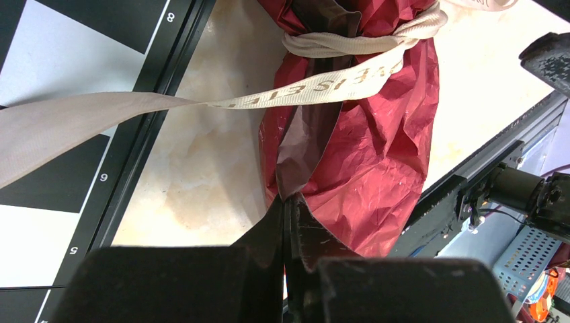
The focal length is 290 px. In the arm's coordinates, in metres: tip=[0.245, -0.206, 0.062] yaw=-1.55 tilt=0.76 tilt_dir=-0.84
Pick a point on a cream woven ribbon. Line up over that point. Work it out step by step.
Cream woven ribbon: pixel (46, 126)
Where the gripper would land: (244, 167)
Error right in the picture ≈ -0.088 m
Error up in the picture ≈ 0.049 m
Picture right, in the arm's axes = (cos(yaw), sin(yaw)) = (cos(-1.55), sin(-1.55)) = (0.021, -1.000)
Picture up, in the arm's axes = (-sin(yaw), cos(yaw)) = (1.000, 0.021)
Move = error right · picture right + error up · picture up = -0.088 · (0.021, -1.000) + 0.049 · (1.000, 0.021) = (0.047, 0.089) m
New position = tip + move = (0.245, -0.206) + (0.047, 0.089) = (0.292, -0.117) m
Distance to move = √(0.047² + 0.089²) = 0.101 m
Lined up before the move (within 0.02 m)? 0.101 ≥ 0.02, so no
